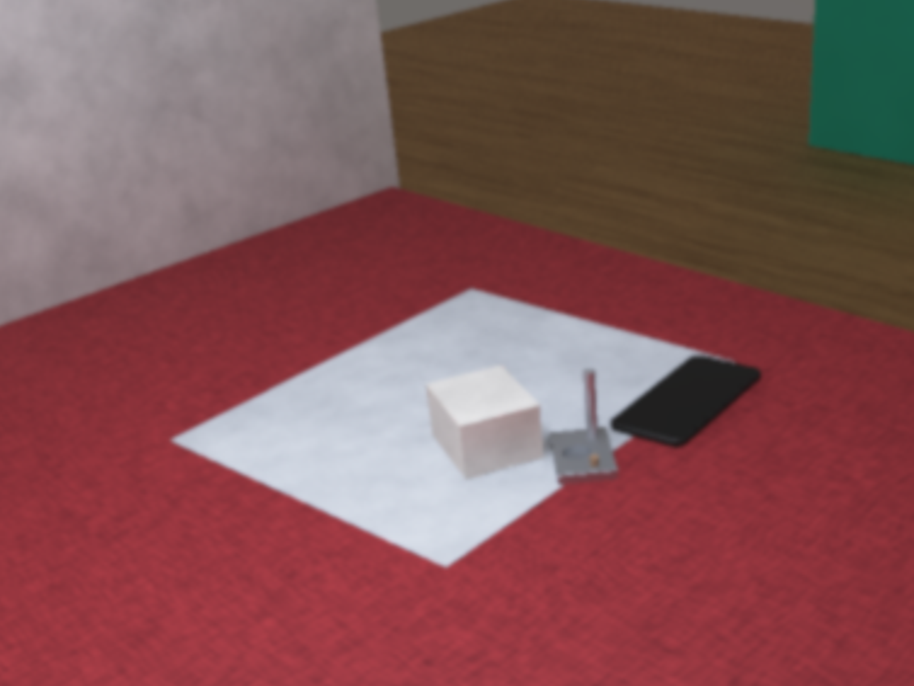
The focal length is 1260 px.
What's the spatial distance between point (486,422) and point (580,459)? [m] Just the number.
0.079

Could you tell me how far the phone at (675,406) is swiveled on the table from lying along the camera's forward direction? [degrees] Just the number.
41

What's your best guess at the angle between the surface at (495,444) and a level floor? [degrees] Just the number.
90

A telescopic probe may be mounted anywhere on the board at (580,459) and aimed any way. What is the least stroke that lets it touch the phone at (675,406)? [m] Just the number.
0.008

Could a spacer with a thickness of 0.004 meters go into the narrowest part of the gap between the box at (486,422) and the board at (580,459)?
Yep.

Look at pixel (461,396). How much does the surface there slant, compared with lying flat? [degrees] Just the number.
0

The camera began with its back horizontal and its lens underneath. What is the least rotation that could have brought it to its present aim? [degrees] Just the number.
65

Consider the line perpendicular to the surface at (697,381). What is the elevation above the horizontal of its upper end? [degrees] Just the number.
90

